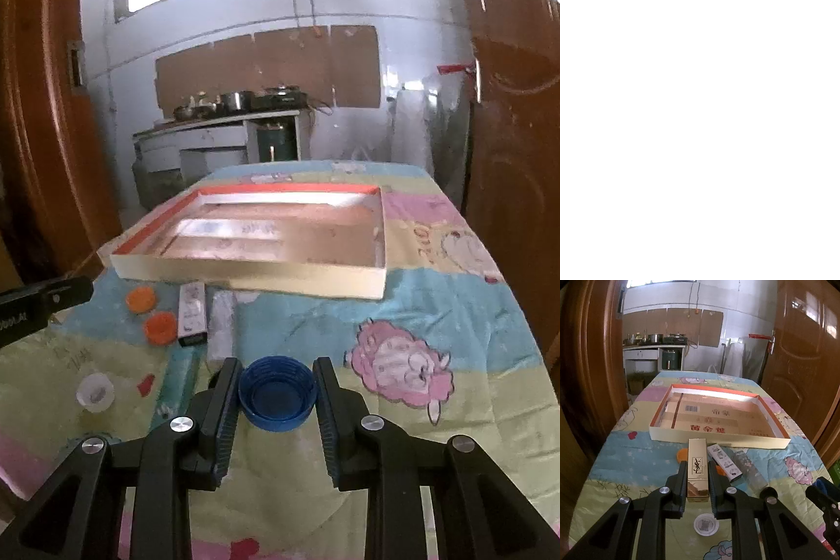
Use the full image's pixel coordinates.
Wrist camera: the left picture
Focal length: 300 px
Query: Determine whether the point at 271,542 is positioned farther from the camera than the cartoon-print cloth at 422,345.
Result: no
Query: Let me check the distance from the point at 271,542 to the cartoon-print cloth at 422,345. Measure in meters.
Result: around 0.168 m
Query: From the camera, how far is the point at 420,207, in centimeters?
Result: around 42.5 cm
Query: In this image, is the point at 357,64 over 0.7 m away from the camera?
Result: yes
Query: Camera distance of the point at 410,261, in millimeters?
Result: around 299 mm
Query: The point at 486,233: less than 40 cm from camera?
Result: no
